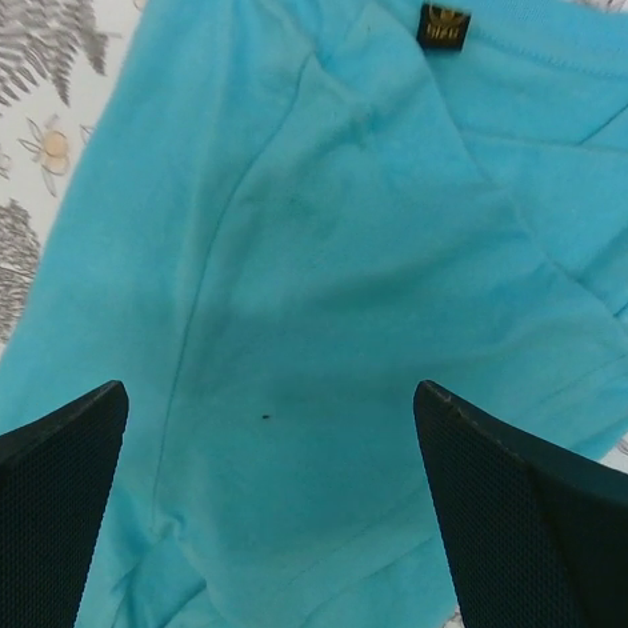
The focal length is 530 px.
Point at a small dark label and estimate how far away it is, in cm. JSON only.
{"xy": [443, 27], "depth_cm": 17.9}
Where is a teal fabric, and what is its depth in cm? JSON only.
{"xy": [322, 214], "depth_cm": 19.1}
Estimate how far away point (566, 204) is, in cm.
17.8
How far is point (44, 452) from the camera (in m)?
0.097
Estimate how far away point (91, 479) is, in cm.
12.1
